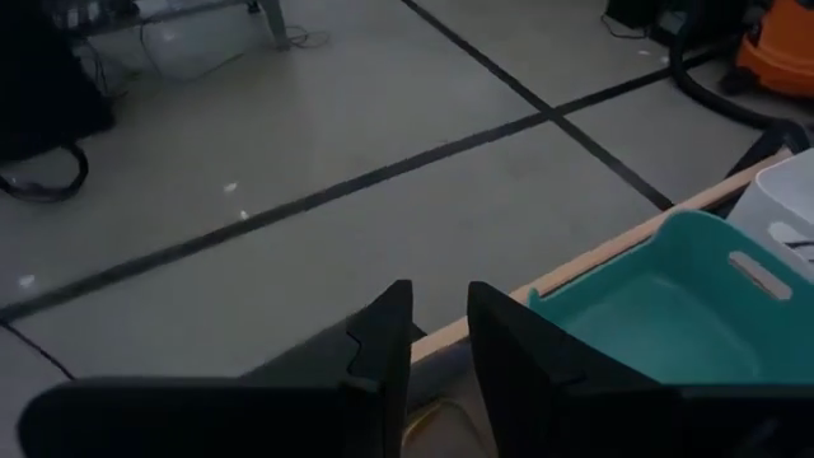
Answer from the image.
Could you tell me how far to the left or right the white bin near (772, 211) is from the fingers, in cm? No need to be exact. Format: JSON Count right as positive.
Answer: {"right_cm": 30}
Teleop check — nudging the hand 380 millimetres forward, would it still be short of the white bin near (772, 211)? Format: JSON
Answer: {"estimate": false}
